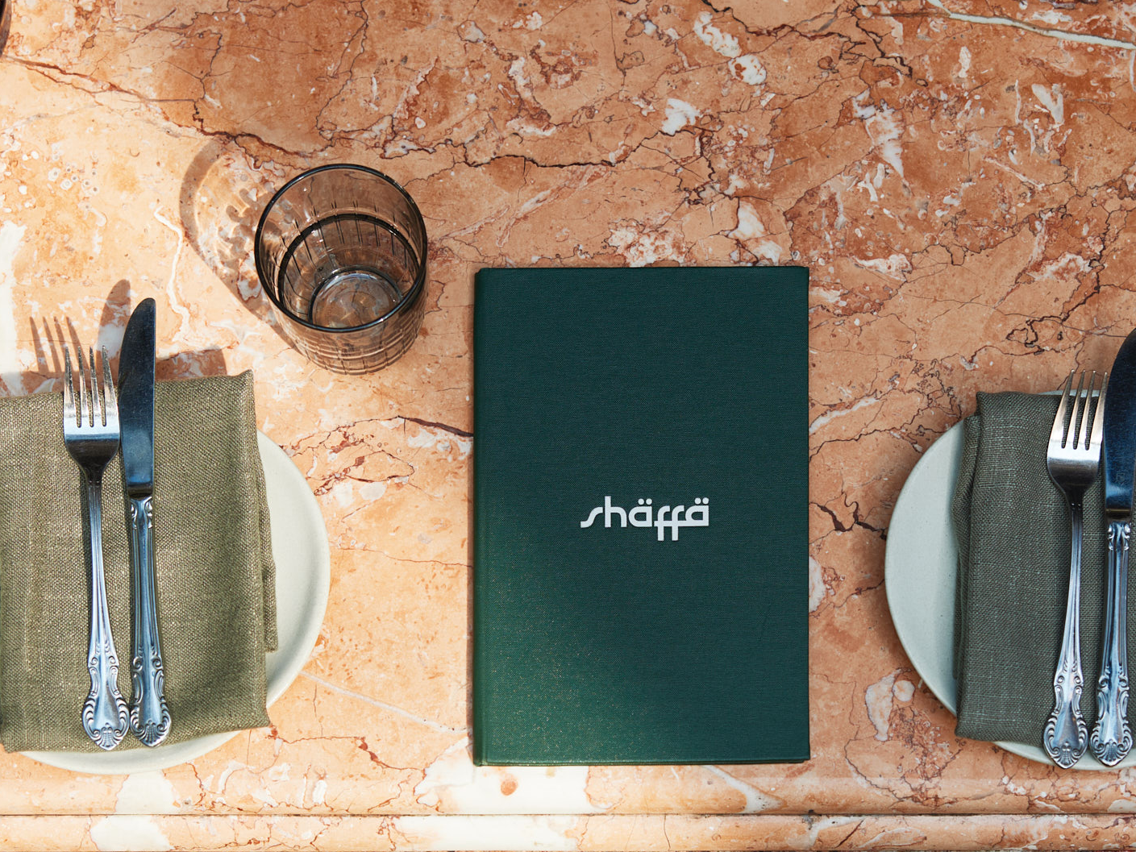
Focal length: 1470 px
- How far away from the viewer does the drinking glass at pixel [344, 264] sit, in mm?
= 777
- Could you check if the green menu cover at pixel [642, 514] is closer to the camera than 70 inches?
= yes
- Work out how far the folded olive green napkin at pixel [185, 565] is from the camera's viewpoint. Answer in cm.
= 74.3
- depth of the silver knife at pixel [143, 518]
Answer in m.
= 0.733
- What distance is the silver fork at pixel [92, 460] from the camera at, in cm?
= 73.8
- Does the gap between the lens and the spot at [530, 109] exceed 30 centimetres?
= yes
